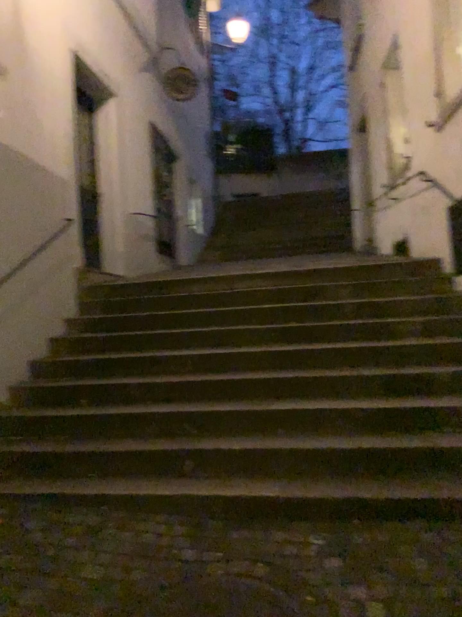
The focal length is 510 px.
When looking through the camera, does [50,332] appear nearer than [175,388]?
No

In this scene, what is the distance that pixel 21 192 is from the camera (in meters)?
4.16

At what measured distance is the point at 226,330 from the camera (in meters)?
4.45

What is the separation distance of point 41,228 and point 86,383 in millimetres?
1451

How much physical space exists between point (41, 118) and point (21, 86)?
0.34m

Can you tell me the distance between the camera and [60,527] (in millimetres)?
2541

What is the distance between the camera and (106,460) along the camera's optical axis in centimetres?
321

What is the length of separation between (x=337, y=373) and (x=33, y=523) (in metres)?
2.14

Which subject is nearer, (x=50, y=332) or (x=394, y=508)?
(x=394, y=508)

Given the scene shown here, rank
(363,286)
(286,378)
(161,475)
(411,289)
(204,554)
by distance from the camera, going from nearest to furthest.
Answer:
(204,554), (161,475), (286,378), (411,289), (363,286)

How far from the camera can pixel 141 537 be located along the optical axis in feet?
8.11

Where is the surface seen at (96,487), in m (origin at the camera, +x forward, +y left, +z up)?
(2.94, 0.78, -1.07)

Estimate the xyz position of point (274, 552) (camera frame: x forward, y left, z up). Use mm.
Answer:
(2316, -203, -1141)

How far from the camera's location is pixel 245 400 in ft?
11.5

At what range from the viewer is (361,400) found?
10.9ft

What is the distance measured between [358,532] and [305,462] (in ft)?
1.88

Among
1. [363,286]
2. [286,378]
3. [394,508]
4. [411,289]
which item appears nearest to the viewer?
[394,508]

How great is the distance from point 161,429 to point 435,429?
1.73m

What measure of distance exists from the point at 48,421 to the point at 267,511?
1813mm

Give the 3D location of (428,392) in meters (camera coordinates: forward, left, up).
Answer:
(3.32, -1.30, -0.60)

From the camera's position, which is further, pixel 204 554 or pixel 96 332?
pixel 96 332

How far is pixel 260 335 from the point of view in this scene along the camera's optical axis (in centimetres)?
430

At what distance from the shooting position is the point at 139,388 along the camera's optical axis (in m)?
3.79
